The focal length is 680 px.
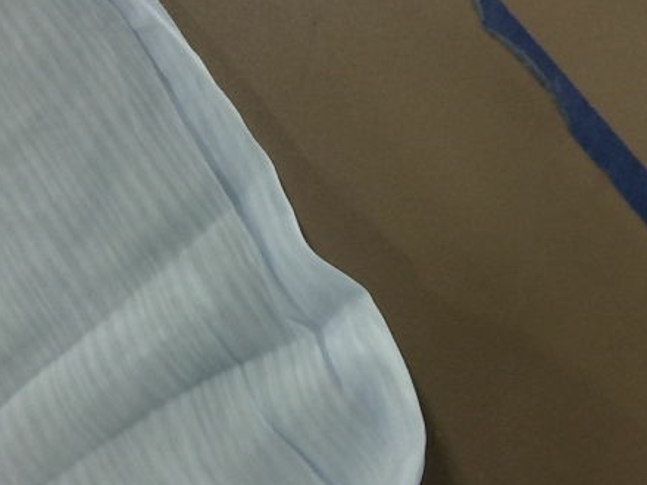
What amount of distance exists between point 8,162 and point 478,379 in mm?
162

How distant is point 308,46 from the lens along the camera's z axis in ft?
0.69

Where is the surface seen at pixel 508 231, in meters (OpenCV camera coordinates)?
(0.053, -0.003, 0.195)

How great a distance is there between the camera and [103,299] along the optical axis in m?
0.21

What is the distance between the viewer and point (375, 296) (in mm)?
200

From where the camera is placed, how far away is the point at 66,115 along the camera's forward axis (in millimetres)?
218

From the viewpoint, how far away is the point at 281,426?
198 millimetres

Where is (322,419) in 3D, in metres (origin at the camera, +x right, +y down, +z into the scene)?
(0.000, 0.050, 0.196)

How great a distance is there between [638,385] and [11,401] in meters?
0.18

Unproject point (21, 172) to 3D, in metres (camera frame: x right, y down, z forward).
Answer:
(-0.097, -0.023, 0.219)

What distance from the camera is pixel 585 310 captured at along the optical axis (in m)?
0.19

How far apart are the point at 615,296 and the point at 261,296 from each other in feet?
0.33

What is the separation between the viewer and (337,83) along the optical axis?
20.6 cm

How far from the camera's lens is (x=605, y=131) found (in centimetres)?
19.3

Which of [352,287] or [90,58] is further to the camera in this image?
[90,58]

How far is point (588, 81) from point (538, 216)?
4.2 centimetres

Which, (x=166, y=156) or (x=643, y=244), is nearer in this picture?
(x=643, y=244)

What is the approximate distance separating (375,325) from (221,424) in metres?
0.05

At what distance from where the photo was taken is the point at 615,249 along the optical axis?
190 millimetres

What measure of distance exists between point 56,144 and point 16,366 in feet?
0.23

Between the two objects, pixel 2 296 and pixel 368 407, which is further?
pixel 2 296
